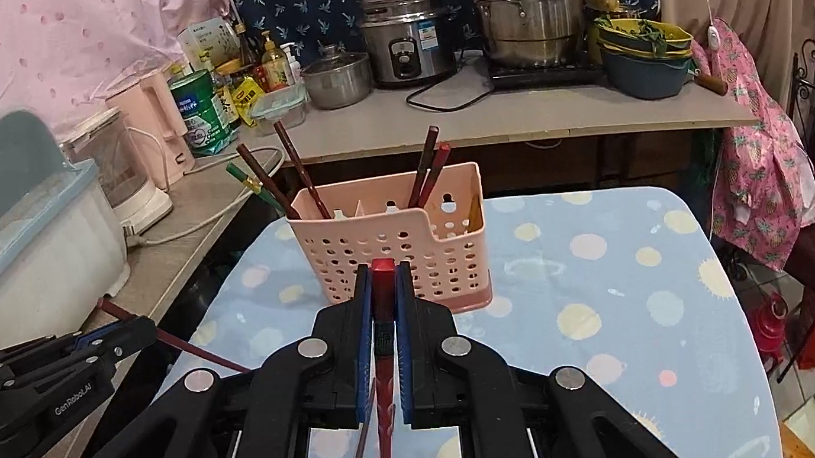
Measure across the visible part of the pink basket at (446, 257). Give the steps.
Physical size ≈ 17.6 cm
Edge pixels: (309, 261), (484, 233)
Size in the image = √((484 - 309)² + (261 - 233)²) = 177 px
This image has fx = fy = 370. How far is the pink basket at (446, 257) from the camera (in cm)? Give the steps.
Depth = focal length × physical size / size in the image = 370 × 17.6 / 177 = 36.8 cm
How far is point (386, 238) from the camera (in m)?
0.328
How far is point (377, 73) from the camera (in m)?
0.953
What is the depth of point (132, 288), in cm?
42.8
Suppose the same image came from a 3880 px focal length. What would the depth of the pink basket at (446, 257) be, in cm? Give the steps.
Depth = focal length × physical size / size in the image = 3880 × 17.6 / 177 = 385.8 cm
